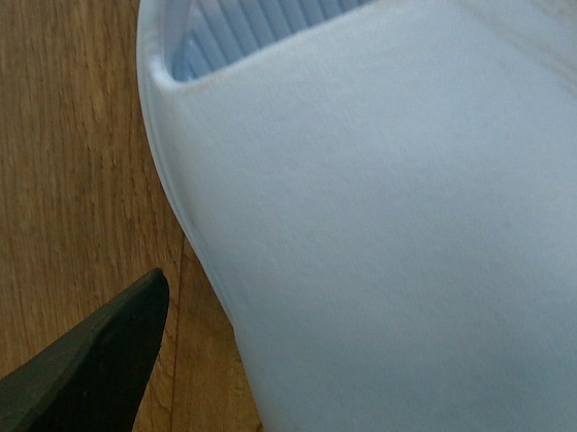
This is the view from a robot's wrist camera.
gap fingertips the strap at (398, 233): 4 centimetres
